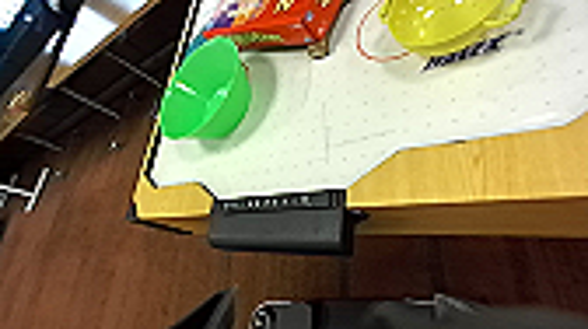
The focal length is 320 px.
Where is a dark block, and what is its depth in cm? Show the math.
Pixel: (274, 218)
Edge pixels: (281, 194), (281, 250)
Apparent size = 250 - 194 = 56 px
Actual size ≈ 7.2 cm
Depth = focal length × actual size / apparent size = 320 × 7.2 / 56 = 41.1 cm
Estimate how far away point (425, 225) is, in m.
0.384
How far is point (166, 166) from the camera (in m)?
0.685
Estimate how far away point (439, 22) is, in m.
0.386
